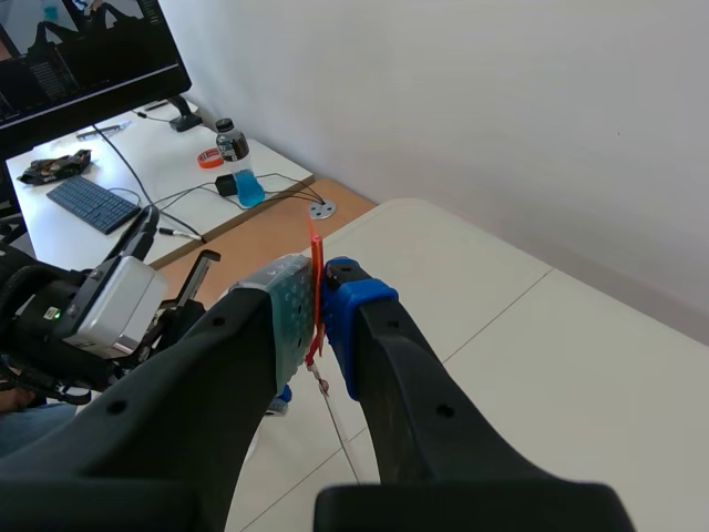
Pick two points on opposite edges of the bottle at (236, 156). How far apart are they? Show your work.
Physical size ≈ 22.5 cm
Edges: (222, 119), (256, 204)
Apparent size = √((256 − 222)² + (204 − 119)²) = 92 px
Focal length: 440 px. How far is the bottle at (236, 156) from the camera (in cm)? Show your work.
Depth = focal length × physical size ÷ apparent size = 440 × 22.5 ÷ 92 = 107.6 cm
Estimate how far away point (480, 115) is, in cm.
68.0
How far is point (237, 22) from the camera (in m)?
1.122
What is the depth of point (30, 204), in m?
1.319
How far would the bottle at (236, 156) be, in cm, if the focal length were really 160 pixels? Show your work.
Depth = focal length × physical size ÷ apparent size = 160 × 22.5 ÷ 92 = 39.1 cm
